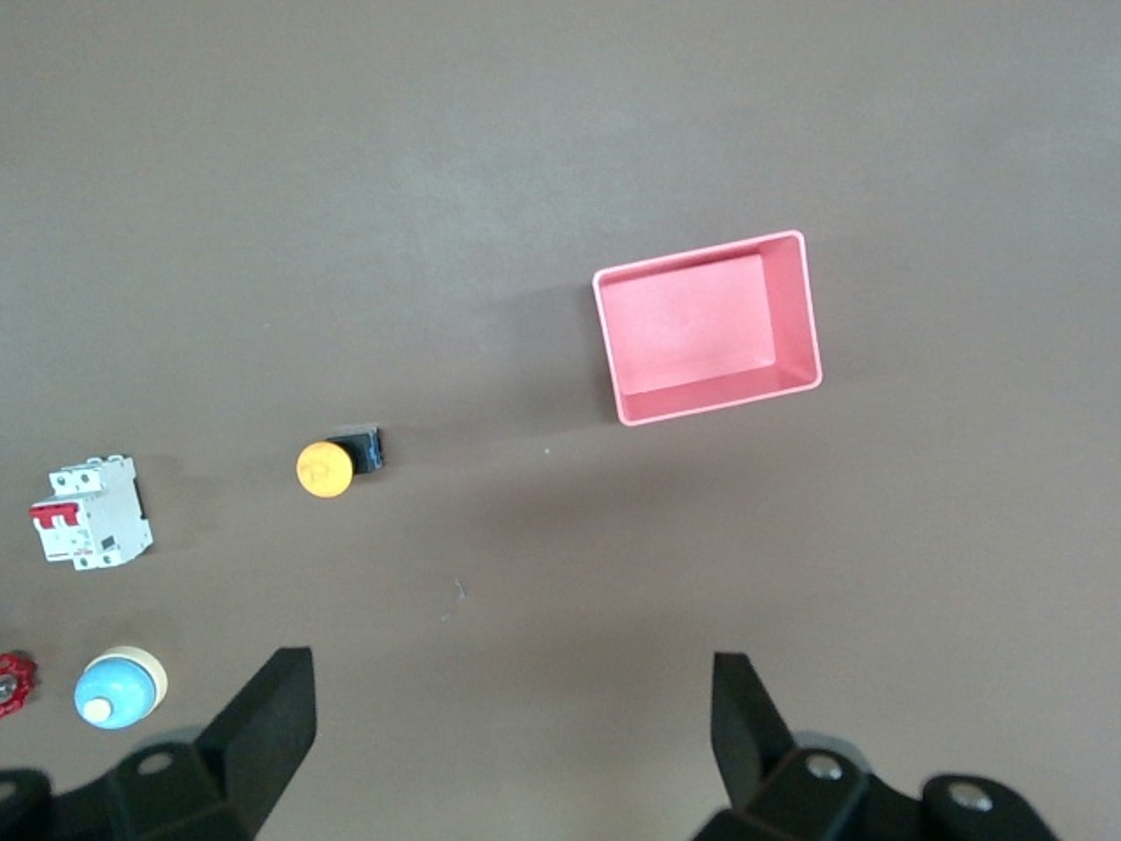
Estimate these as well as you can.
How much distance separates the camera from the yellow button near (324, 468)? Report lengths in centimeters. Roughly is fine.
about 46 cm
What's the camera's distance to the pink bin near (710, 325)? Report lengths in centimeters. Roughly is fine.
about 53 cm
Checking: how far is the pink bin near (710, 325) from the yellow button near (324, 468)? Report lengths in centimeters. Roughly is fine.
about 31 cm
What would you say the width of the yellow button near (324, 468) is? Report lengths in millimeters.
about 39 mm
